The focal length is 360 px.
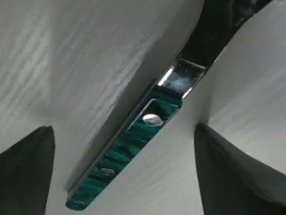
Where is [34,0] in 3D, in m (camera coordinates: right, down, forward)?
(-0.031, -0.031, 0.100)

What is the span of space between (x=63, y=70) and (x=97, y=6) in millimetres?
30

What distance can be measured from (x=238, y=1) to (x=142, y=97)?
0.153ft

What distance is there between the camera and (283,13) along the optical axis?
99mm

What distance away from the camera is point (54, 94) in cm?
13.2

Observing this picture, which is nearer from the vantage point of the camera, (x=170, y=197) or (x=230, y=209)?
(x=230, y=209)

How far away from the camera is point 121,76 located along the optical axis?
0.122 m

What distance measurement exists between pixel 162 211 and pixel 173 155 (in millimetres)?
61

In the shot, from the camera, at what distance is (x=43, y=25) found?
0.107 metres

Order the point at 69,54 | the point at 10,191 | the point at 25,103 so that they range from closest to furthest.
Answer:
the point at 10,191 → the point at 69,54 → the point at 25,103

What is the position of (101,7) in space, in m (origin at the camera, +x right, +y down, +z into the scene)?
(-0.012, -0.028, 0.101)

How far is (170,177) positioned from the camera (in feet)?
0.576

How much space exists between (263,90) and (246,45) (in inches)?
0.87

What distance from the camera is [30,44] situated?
11.3 centimetres

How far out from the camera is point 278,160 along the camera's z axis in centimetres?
15.8

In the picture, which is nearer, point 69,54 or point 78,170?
point 69,54

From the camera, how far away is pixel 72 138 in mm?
154
